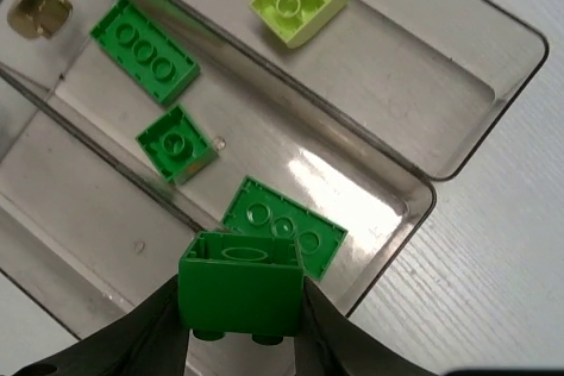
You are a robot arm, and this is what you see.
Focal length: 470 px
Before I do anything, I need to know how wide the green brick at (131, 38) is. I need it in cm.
Close to 3.1 cm.
